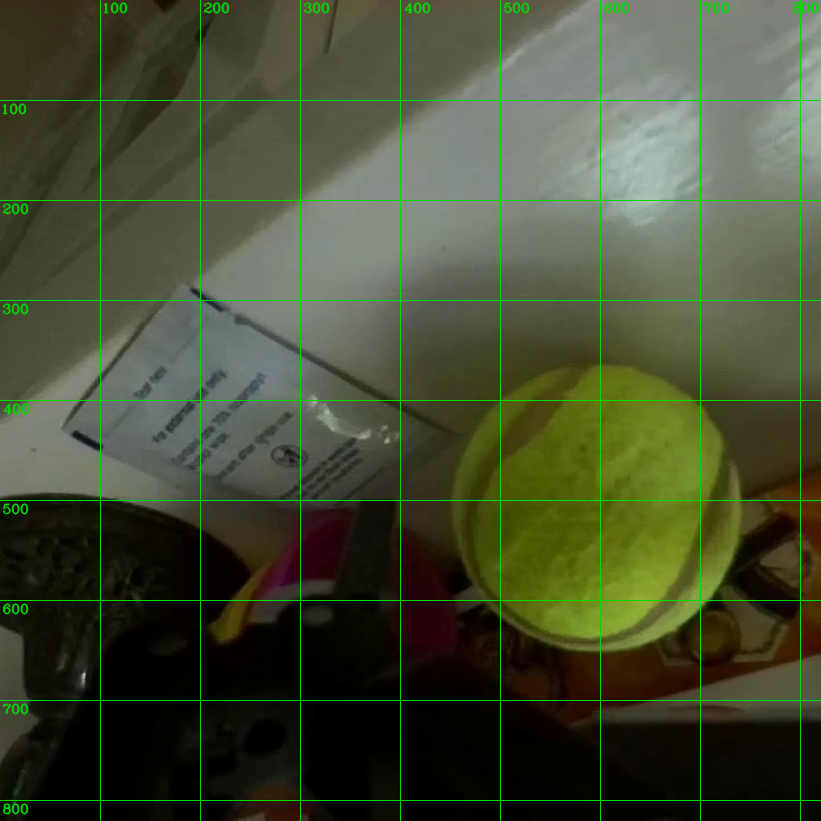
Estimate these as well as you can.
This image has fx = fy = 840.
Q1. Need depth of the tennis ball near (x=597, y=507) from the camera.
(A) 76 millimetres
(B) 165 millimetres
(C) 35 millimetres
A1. B

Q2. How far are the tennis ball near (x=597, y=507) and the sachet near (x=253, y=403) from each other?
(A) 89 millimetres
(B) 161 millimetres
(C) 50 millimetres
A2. A

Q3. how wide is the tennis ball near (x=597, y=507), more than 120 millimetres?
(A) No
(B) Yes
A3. A

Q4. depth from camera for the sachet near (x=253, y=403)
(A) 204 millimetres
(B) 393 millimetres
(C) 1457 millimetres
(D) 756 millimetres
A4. A

